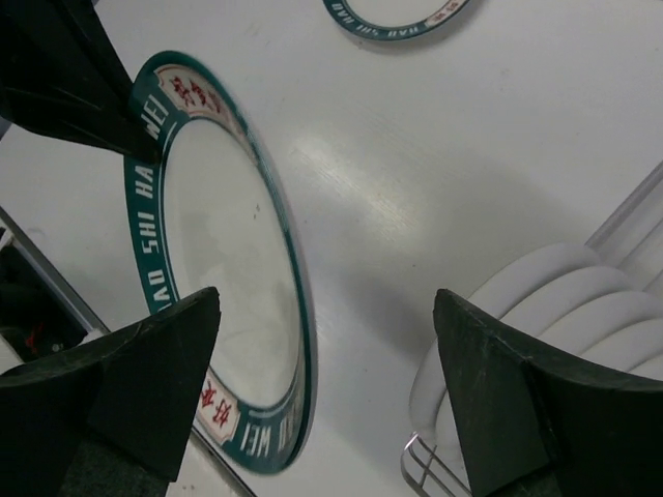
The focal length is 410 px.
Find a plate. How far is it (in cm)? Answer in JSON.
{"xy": [210, 225], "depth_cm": 22.4}
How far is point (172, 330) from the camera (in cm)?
11.0
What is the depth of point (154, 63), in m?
0.183
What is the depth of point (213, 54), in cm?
55.0
